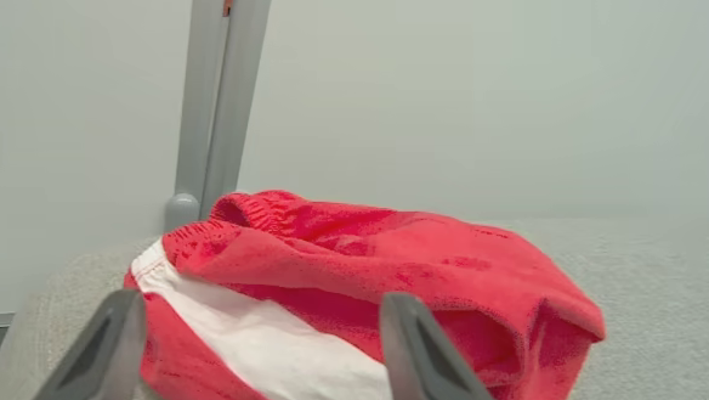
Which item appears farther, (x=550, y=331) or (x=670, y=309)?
(x=670, y=309)

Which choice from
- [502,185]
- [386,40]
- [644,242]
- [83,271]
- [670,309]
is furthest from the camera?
[502,185]

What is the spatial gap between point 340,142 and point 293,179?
0.230 feet

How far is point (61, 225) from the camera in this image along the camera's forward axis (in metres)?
0.611

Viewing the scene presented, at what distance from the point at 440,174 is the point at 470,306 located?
0.633 metres

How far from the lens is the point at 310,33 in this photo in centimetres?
64.3

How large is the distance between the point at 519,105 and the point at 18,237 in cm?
62.6

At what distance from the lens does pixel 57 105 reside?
55.2cm

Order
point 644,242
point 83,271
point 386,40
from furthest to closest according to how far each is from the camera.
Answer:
point 386,40, point 644,242, point 83,271

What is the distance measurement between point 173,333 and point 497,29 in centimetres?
60.7

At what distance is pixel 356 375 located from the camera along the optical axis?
0.209 metres

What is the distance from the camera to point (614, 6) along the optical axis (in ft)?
2.635

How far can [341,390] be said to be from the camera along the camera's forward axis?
0.209 m

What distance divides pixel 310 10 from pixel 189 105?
0.156 meters

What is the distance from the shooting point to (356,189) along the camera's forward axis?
771mm

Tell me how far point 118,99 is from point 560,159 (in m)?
0.611

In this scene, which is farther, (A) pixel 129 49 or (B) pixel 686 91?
(B) pixel 686 91

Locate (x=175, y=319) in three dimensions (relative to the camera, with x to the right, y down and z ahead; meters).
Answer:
(-0.076, 0.051, 0.246)

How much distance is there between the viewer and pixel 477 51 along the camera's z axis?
2.452 ft

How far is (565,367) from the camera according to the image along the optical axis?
0.753 feet

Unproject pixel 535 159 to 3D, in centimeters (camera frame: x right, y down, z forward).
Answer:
(24.3, -5.2, 88.3)

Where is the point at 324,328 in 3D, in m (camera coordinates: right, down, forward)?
(-0.011, 0.050, 0.229)

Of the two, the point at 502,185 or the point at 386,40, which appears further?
the point at 502,185
